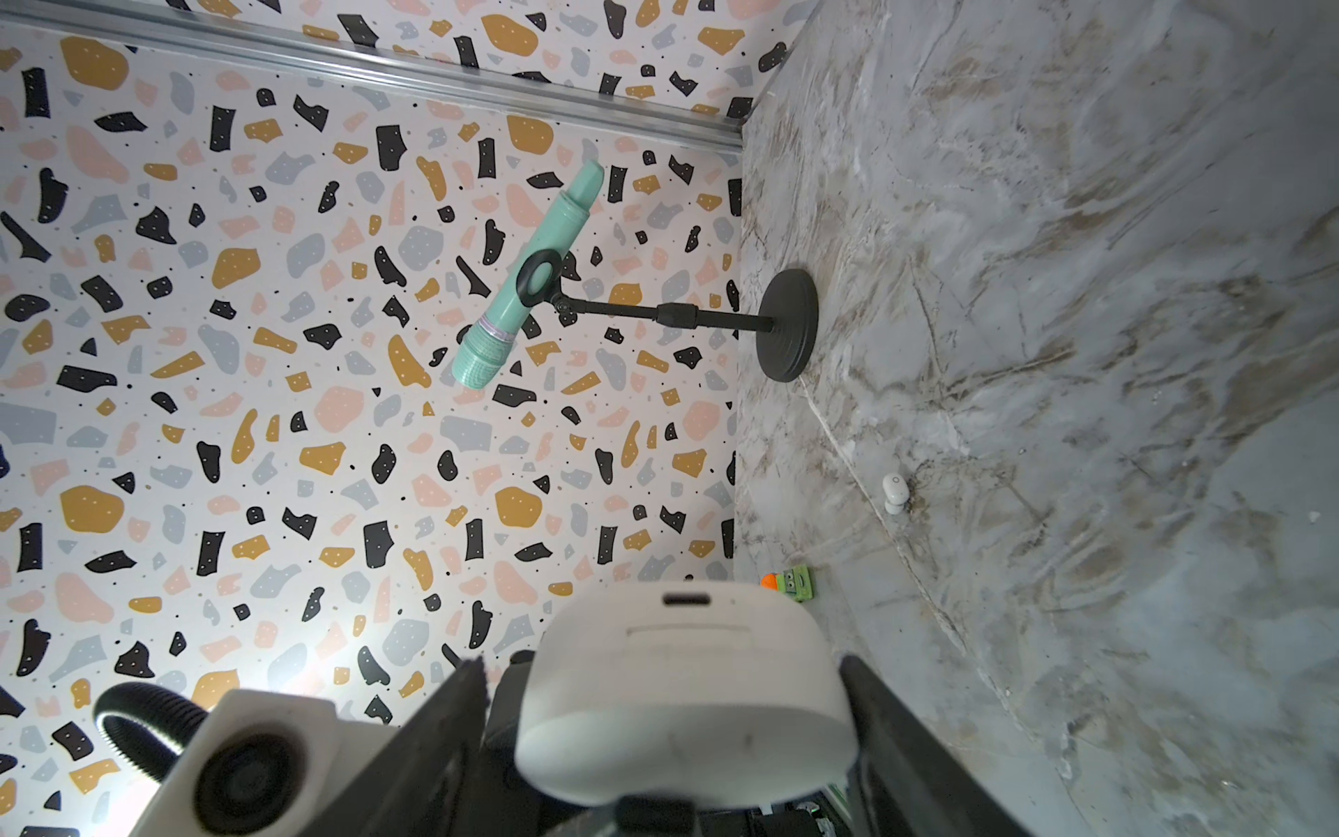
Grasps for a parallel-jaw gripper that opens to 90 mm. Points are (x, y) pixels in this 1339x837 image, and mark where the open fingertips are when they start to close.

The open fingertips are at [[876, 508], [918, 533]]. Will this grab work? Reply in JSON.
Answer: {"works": false, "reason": "slips"}

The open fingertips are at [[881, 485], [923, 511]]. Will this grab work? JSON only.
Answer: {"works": true}

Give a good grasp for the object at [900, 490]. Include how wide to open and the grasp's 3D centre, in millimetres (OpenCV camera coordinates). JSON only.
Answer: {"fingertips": [[894, 448], [909, 541]], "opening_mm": 64, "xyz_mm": [177, 54, 342]}

